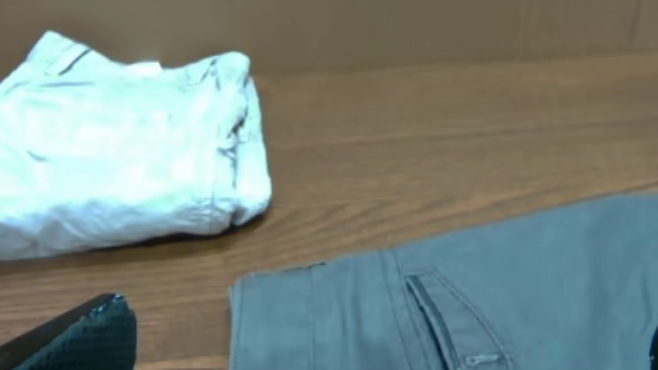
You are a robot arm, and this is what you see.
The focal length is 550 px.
[request] From the camera's perspective on the wrist, up or down to point at the grey cloth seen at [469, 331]?
[reply] Down.
[request] Would moving the gripper 24 cm in its pointing direction leave it still before the grey cloth? Write 1 for yes and 0 for no.
[reply] 0
[request] My fingers vs the grey cloth: how far apart, left to right? Report lengths in centimetres.
[reply] 3.4 cm right.
